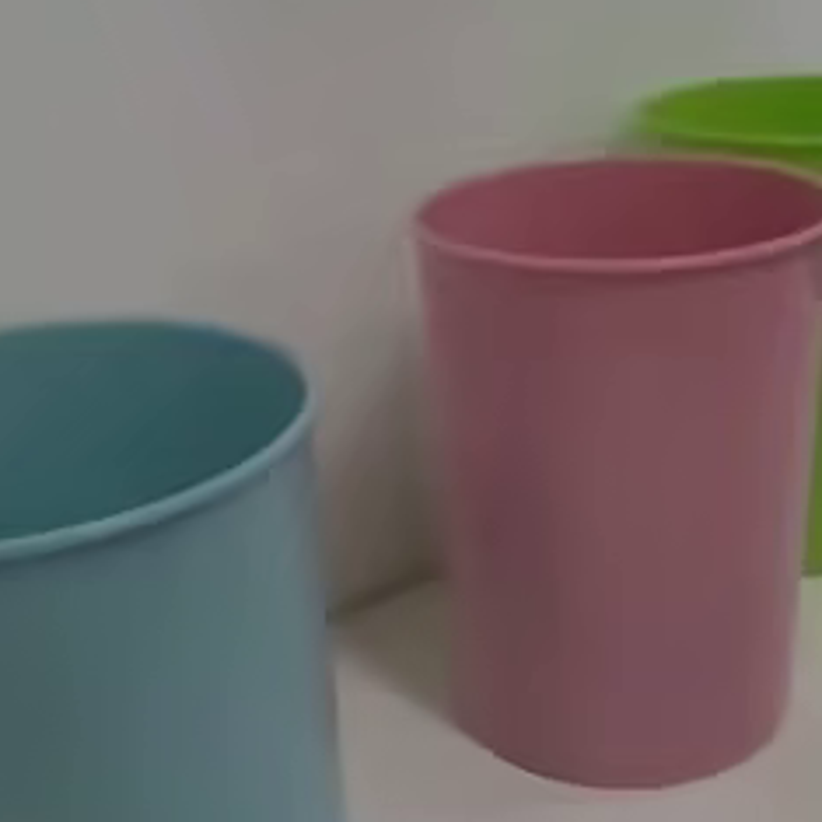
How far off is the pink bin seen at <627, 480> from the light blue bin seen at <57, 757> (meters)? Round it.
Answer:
0.24 m
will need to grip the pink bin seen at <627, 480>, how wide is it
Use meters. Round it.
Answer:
0.14 m
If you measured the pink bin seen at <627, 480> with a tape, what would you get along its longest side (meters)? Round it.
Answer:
0.27 m
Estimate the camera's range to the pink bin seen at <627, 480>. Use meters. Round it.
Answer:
0.50 m
